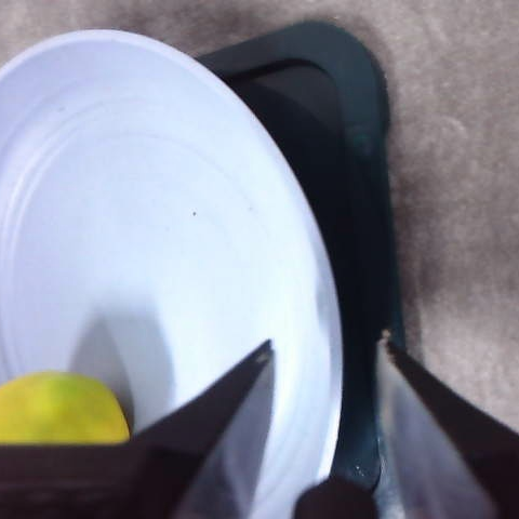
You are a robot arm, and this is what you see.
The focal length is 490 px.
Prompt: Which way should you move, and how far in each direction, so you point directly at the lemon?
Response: left by 8.9 centimeters, down by 2.7 centimeters

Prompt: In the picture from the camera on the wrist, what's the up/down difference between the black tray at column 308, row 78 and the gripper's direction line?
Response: up by 6.9 centimeters

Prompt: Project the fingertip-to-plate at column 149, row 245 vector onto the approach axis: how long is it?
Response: 6.6 centimeters

